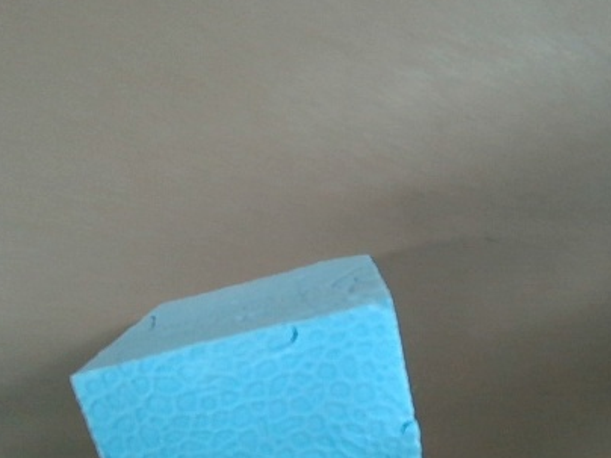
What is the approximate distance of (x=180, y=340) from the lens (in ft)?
0.40

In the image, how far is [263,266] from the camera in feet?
0.64

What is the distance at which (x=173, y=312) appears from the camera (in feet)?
0.57

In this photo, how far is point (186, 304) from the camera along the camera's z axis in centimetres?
18.3

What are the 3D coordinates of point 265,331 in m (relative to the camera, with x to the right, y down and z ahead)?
(-0.008, 0.021, 0.117)

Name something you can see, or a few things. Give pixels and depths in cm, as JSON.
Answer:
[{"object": "blue block", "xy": [262, 446], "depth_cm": 11.9}]

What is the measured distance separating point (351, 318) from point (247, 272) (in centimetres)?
8.4

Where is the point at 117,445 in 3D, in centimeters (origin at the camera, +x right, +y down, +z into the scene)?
(-3.8, 4.4, 11.7)

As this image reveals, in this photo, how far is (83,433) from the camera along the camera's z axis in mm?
194

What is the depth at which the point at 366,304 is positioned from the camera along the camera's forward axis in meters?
0.12

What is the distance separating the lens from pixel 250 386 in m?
0.12

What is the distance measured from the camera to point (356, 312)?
0.382 feet
